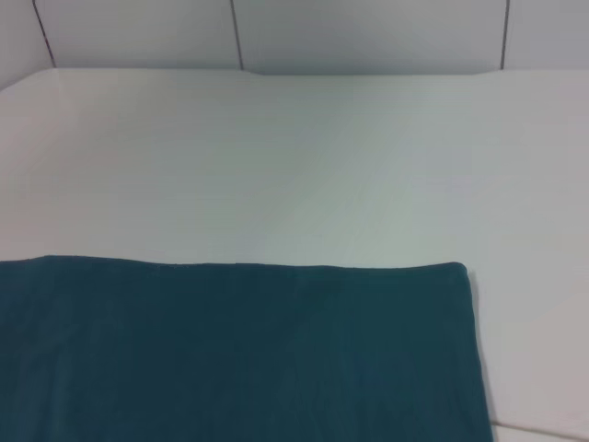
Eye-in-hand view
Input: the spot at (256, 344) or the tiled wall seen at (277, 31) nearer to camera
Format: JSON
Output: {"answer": "spot at (256, 344)"}
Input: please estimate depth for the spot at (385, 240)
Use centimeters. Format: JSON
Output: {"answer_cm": 46.7}
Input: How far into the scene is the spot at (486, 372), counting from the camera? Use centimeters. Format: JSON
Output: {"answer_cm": 34.2}
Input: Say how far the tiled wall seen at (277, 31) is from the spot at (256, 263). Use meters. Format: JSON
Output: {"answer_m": 0.475}
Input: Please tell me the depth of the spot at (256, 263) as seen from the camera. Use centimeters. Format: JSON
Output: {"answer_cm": 45.5}
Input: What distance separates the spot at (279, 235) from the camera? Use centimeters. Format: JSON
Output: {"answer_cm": 48.9}
